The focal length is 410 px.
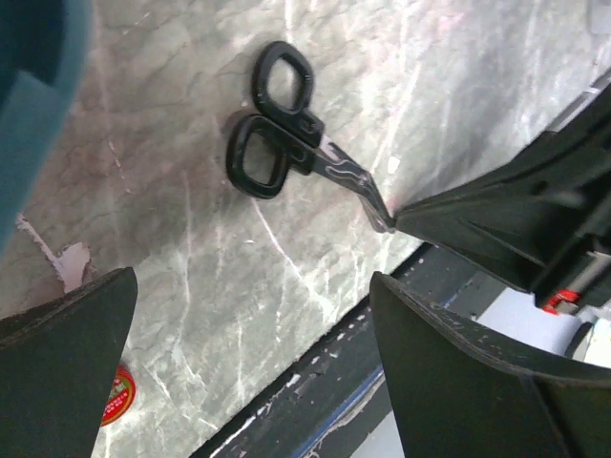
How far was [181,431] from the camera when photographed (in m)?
0.200

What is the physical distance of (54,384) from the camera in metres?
0.089

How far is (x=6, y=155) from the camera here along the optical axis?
0.385 feet

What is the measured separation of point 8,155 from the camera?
117 millimetres

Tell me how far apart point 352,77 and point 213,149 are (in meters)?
0.082

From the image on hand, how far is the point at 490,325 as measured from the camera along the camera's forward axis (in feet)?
1.377

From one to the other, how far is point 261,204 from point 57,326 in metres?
0.111

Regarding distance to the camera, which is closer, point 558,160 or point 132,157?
point 132,157

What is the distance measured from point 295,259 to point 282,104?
0.078 meters

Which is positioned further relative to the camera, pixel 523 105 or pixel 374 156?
pixel 523 105

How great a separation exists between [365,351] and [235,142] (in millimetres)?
183

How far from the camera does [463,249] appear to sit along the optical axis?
9.71 inches

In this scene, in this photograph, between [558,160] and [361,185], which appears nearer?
[558,160]

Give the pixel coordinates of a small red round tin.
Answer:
(115, 396)

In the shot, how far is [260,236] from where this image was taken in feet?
0.639

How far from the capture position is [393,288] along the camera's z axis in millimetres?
127

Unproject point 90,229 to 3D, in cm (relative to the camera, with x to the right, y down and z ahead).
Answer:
(-7.7, 0.0, 14.1)

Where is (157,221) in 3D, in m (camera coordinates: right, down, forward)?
(-0.059, -0.003, 0.157)
